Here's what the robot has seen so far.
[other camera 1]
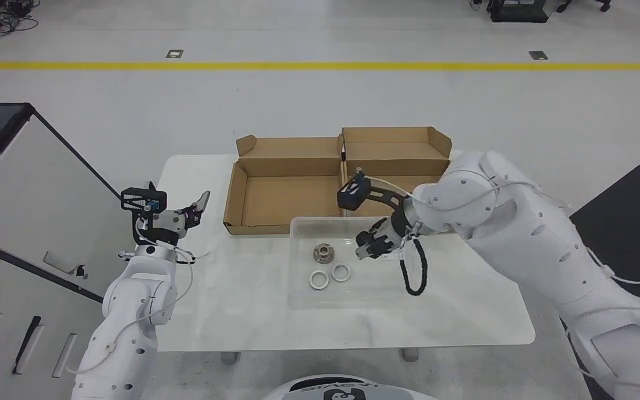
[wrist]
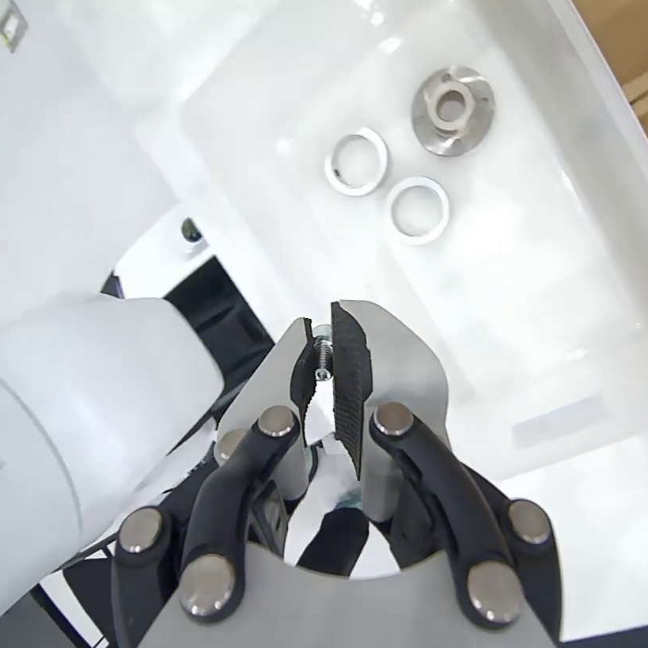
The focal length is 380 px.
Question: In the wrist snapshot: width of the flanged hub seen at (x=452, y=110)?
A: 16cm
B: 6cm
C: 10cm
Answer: B

